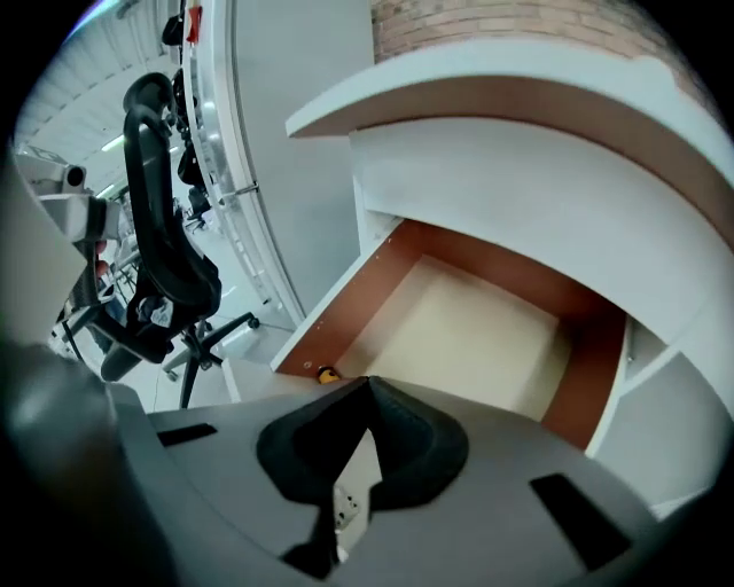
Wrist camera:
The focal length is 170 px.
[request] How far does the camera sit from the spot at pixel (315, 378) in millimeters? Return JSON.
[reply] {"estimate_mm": 228}
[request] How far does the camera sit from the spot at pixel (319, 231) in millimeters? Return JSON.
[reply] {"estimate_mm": 588}
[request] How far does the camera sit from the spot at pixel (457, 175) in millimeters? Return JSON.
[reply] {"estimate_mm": 98}
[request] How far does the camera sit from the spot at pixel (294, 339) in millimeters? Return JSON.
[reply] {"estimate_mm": 180}
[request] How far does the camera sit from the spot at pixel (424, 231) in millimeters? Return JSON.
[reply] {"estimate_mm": 249}
